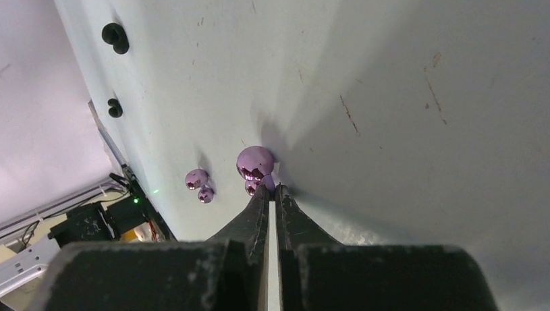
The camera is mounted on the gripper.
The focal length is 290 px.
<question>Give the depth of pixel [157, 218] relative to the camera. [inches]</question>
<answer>21in.</answer>
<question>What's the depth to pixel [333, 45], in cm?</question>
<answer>The depth is 9cm.</answer>
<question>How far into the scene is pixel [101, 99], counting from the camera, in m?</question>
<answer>The depth is 0.51m.</answer>
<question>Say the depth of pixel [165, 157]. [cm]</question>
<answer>32cm.</answer>
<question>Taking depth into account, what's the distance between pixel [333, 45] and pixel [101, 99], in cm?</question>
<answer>The distance is about 54cm.</answer>
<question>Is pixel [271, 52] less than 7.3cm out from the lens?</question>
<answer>No</answer>
